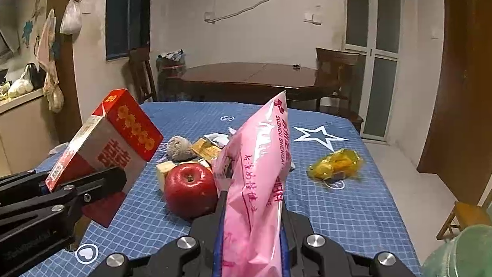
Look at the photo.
Let me know the depth of the pink plastic packet.
1. 0.043 meters
2. 0.091 meters
3. 0.191 meters
4. 0.020 meters

2

Can the hand, opened 0.07 meters, get around the yellow wrapper?
1. Yes
2. No

1

For this image, determine the depth of the yellow wrapper.
1. 1.474 meters
2. 0.761 meters
3. 0.393 meters

3

